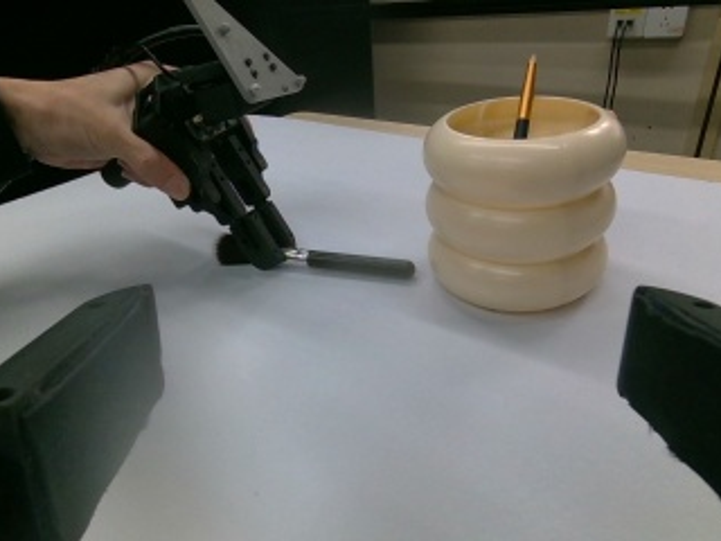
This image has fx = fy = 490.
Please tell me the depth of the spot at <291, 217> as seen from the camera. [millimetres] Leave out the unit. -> 417
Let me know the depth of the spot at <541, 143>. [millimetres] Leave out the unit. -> 228
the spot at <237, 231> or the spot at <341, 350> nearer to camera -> spot at <341, 350>
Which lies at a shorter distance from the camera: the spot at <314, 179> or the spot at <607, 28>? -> spot at <314, 179>
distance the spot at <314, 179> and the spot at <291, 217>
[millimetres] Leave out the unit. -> 85
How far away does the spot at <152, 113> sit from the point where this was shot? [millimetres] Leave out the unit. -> 283
